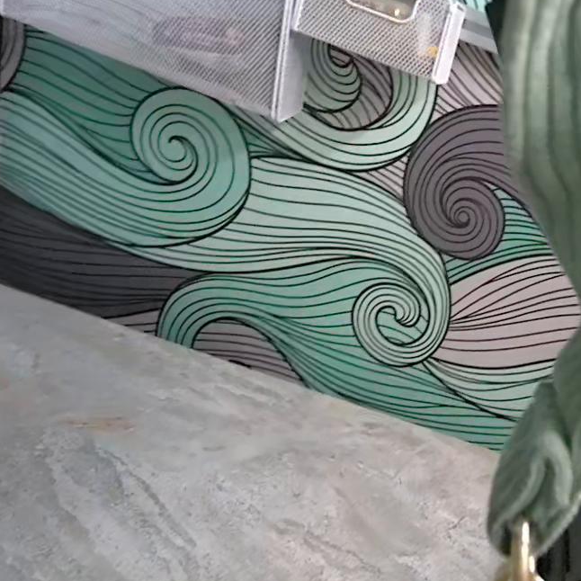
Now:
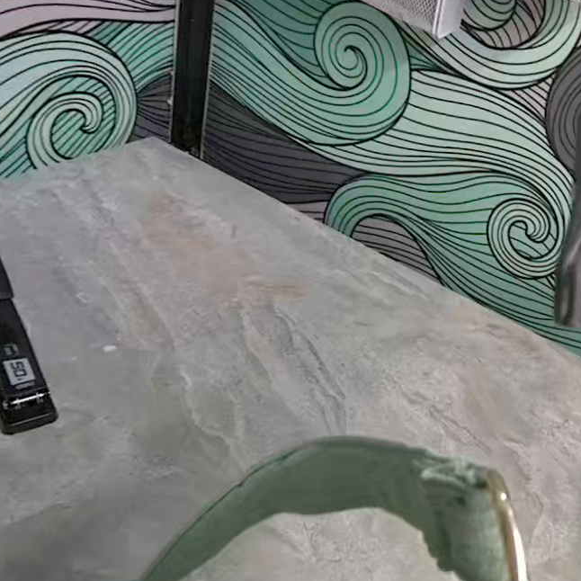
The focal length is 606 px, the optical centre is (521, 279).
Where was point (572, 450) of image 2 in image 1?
[473, 550]
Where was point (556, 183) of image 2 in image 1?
[423, 263]
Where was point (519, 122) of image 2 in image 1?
[376, 204]
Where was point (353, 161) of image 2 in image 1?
[187, 261]
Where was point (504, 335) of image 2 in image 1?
[382, 433]
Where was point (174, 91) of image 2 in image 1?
out of view
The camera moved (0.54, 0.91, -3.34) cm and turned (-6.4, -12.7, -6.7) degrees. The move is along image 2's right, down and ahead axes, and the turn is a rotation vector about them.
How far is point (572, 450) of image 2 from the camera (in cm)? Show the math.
Same point in image 1: (473, 550)
Lens distortion: small, but non-square pixels can throw off triangulation
Depth by eye ~ 61.9 cm
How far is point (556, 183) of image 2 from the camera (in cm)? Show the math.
Same point in image 1: (423, 263)
Lens distortion: small
Without the rotation = (423, 263) rotated by (6.4, 12.7, 6.7) degrees = (564, 192)
Parallax in y = 192 - 183 = 9 px, too small to triangulate
Depth by eye ~ 75.2 cm
